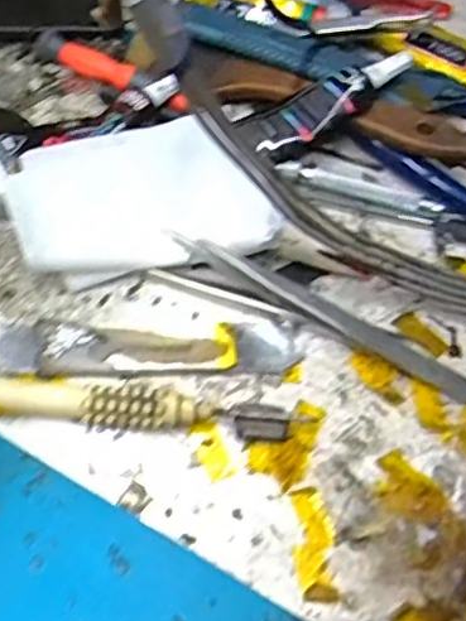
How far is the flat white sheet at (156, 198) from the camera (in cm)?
28.0
